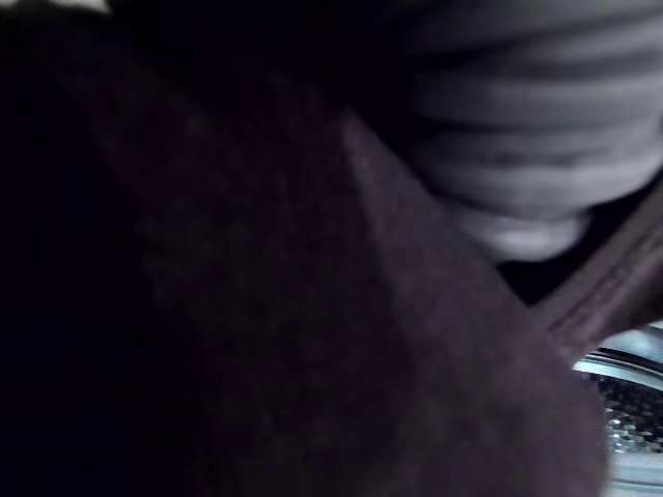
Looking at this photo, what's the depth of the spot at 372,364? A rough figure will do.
6 cm.
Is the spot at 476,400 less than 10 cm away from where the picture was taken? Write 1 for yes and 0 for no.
1
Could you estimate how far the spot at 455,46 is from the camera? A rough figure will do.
6 cm.
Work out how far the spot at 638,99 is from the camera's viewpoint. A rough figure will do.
7 cm.
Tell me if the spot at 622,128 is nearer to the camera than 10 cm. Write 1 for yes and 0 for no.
1
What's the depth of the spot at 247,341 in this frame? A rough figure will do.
8 cm.
